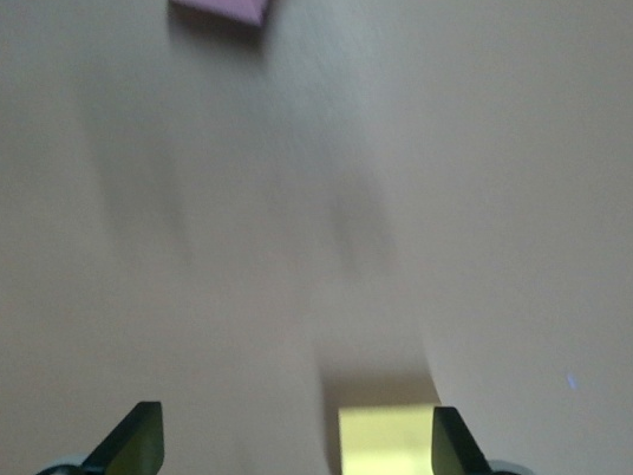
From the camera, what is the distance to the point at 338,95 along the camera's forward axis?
27.8 centimetres

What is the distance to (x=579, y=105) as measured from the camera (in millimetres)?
272

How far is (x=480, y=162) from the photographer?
27.3 centimetres

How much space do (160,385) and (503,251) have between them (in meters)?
0.22

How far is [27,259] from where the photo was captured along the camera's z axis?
28.2cm

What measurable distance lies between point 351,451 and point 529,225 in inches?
6.55

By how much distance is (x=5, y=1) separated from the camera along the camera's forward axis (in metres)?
0.29

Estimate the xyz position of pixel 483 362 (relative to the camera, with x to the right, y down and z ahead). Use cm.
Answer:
(10.1, 7.5, 27.0)

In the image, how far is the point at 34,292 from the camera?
11.07 inches

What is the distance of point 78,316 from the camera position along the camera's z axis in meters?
0.28

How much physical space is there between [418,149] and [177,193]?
147mm

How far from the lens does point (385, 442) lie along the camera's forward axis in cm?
22.7

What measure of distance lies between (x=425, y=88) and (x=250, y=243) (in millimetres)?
140

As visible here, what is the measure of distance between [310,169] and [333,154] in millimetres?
17

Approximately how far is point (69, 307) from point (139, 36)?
6.73 inches

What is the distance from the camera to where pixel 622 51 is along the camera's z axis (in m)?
0.27

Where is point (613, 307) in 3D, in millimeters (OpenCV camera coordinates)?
(179, 42, 268)

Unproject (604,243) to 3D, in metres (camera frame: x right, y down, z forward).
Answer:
(0.173, 0.004, 0.269)
